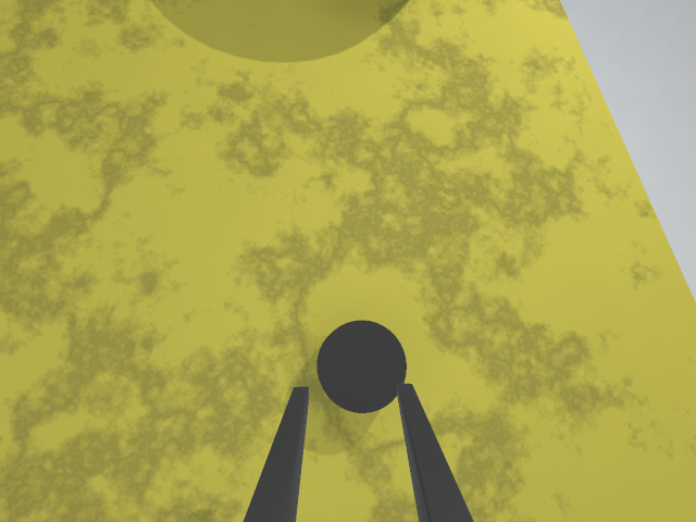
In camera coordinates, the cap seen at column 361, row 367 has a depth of 198 mm.
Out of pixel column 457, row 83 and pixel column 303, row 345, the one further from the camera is pixel column 457, row 83.
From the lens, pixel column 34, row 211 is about 214 mm away.
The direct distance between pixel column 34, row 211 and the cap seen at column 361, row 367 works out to 201 mm.
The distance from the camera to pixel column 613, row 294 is 240 mm.
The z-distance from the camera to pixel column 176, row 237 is 219 mm.
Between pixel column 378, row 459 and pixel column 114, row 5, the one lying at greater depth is pixel column 114, row 5.
